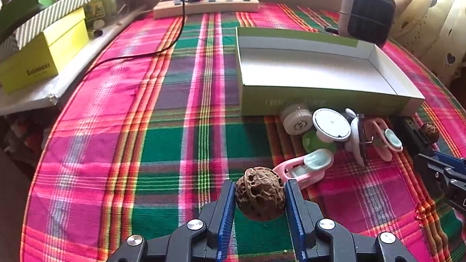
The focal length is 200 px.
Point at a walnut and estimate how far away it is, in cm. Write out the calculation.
Location: (260, 190)
Edge pixels: (260, 166), (260, 221)
Size in pixels = 221 − 166 = 55 px
True size ≈ 3.1 cm
Distance from the camera = focal length × true size / size in pixels = 200 × 3.1 / 55 = 11.3 cm
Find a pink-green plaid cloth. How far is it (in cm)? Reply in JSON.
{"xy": [146, 142], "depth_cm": 16.2}
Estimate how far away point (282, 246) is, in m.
0.121
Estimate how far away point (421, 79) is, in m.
0.324
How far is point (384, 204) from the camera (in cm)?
14.4
